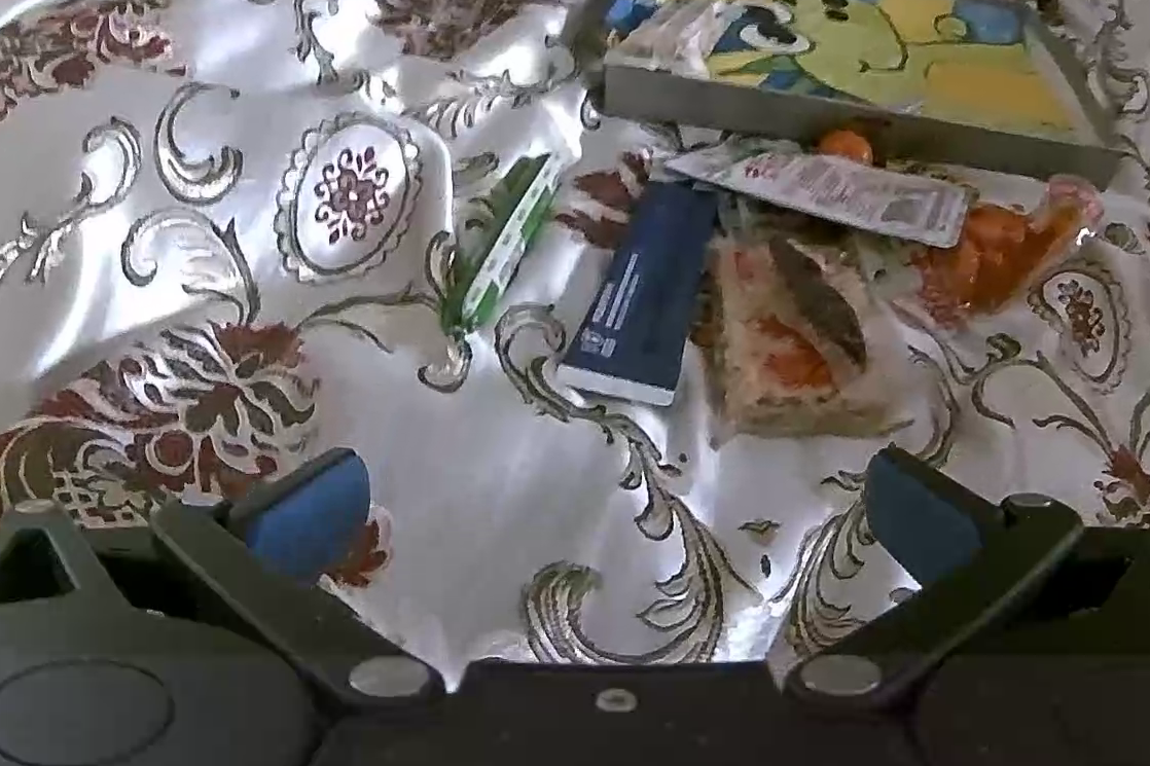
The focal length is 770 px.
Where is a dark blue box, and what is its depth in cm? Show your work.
Position in the image: (640, 292)
Edges: (603, 278), (698, 304)
Span in the image = √((698 − 603)² + (304 − 278)²) = 98 px
Real span ≈ 4.2 cm
Depth = focal length × real span / span in the image = 770 × 4.2 / 98 = 33.0 cm
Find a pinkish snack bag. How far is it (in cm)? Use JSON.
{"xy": [799, 343], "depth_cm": 30.7}
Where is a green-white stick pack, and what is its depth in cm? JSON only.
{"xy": [506, 246], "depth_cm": 32.5}
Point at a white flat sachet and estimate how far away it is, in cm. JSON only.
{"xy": [835, 189], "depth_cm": 38.9}
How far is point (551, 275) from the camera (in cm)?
33.7
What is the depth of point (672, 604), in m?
0.214
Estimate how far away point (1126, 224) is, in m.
0.414
